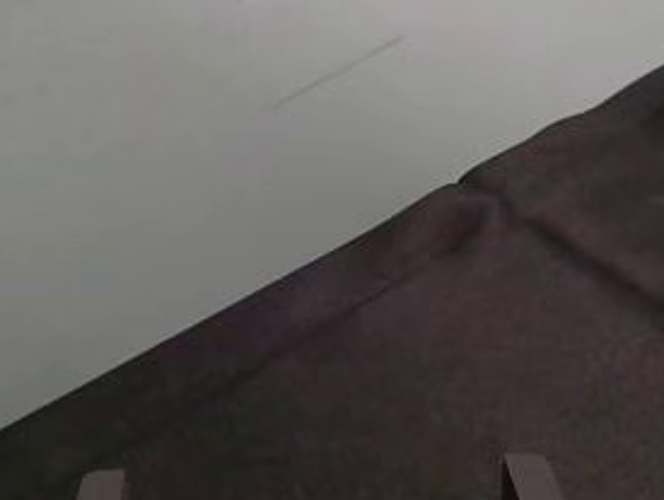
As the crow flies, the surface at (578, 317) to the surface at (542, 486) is 19 cm.
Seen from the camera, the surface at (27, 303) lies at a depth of 71 cm.
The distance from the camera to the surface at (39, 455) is 40 cm.
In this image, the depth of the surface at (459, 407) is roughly 34 cm.
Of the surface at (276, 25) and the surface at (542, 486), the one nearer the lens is the surface at (542, 486).
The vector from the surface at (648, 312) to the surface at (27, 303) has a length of 50 cm.
